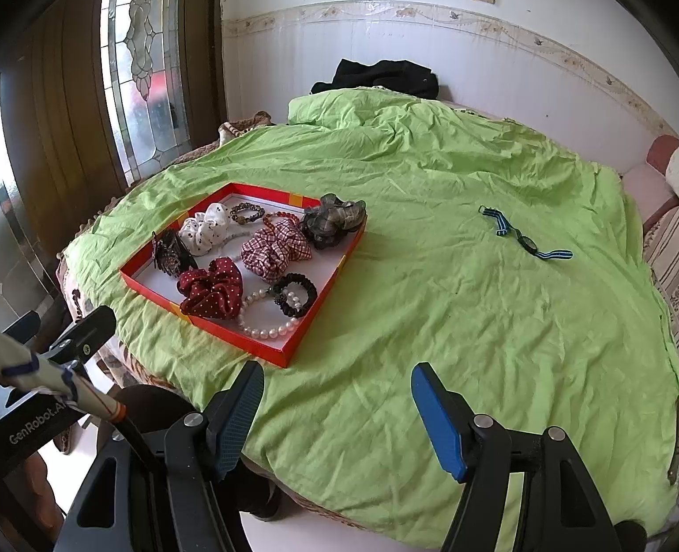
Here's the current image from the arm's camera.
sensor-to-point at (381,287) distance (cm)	32.8
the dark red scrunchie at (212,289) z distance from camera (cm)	25.0
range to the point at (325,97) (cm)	69.0
